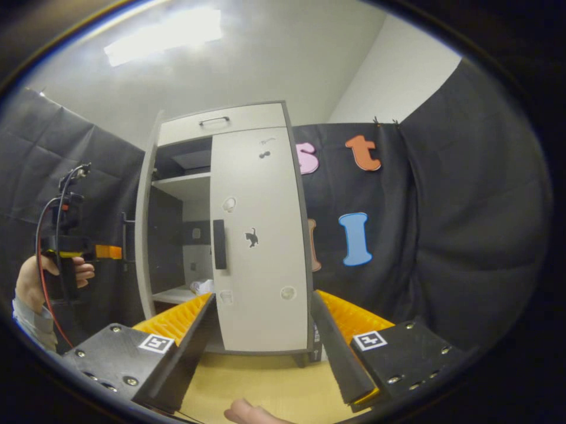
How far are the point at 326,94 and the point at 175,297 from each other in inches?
106.20

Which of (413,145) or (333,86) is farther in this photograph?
(333,86)

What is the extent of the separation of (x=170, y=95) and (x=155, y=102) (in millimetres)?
235

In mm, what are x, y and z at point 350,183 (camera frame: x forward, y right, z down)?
(1052, 399, -190)

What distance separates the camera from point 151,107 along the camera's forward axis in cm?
156.2

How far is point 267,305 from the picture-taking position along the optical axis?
459mm

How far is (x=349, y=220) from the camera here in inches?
39.84

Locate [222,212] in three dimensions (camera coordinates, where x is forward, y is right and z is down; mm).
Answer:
(519, -172, 1)

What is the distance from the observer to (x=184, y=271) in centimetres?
74.6

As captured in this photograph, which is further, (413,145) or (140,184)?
(413,145)

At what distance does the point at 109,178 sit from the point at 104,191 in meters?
0.120

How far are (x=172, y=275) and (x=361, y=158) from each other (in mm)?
1236

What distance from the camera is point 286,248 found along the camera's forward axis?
0.495 metres

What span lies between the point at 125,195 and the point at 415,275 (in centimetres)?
209.5

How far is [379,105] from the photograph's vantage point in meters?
1.276

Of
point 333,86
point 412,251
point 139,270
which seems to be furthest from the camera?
point 333,86

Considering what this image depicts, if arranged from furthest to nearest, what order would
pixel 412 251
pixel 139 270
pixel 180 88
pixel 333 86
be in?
pixel 333 86 > pixel 180 88 > pixel 412 251 > pixel 139 270

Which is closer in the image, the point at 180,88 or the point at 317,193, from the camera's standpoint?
the point at 317,193

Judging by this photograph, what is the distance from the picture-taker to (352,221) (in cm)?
101.0

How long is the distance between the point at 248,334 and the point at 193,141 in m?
0.785

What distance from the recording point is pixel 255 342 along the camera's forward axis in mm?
431

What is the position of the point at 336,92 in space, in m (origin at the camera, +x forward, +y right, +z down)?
(1.906, 0.739, -1.741)

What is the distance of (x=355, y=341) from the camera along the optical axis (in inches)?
2.59
